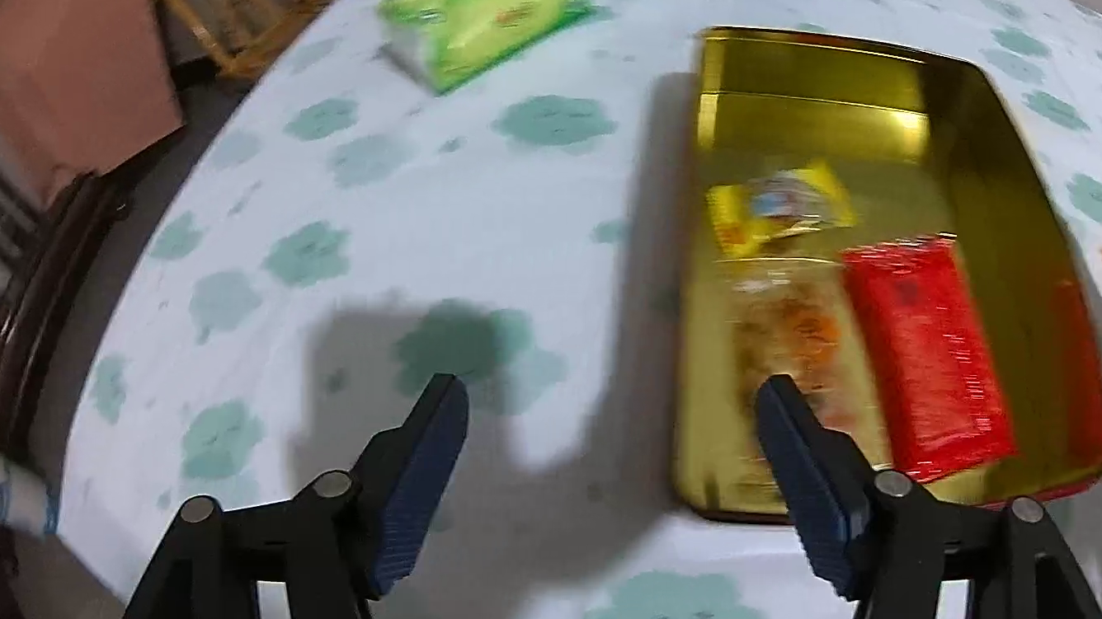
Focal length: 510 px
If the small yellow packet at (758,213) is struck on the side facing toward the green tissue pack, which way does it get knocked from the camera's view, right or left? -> right
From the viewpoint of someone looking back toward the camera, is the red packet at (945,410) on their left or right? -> left
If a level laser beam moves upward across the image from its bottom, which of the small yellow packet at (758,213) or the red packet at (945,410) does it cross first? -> the red packet
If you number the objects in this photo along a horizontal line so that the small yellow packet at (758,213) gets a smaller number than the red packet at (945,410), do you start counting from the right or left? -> left
